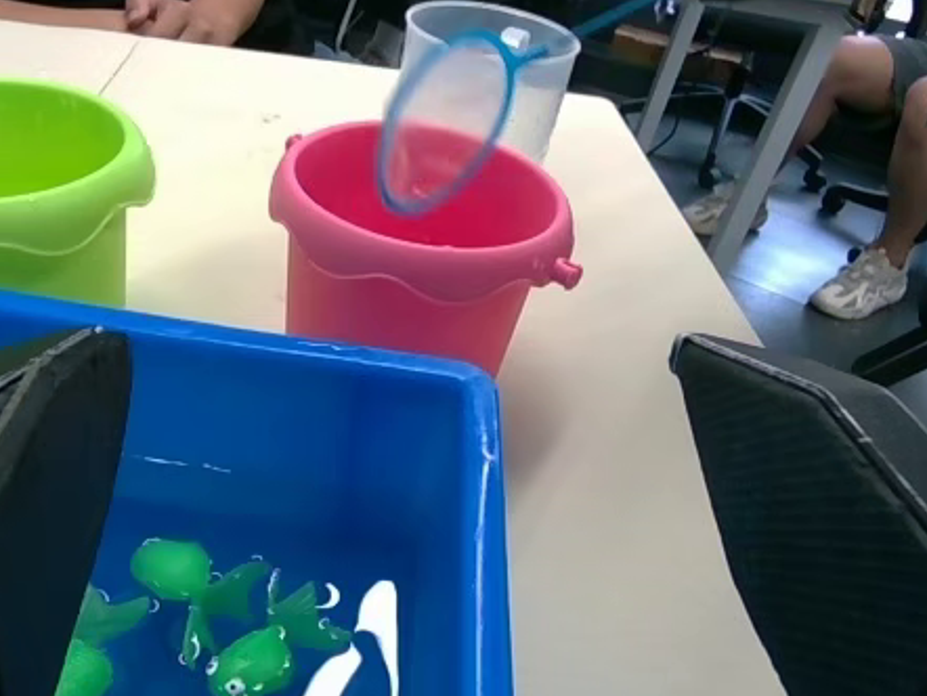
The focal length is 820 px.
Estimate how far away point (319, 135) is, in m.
0.314
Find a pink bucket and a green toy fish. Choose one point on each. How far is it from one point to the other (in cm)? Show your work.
Pink bucket: at (435, 281), depth: about 26.0 cm
Green toy fish: at (252, 669), depth: about 19.9 cm
Offset in the image plane: about 10.8 cm
Depth offset = 26.0 - 19.9 = 6.1 cm
Total distance = sqrt(offset in the image plane^2 + depth offset^2) = sqrt(10.8^2 + 6.1^2) = 12.4 cm
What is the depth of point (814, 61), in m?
1.290
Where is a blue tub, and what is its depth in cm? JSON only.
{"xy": [347, 464], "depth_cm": 23.6}
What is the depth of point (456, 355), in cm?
28.7
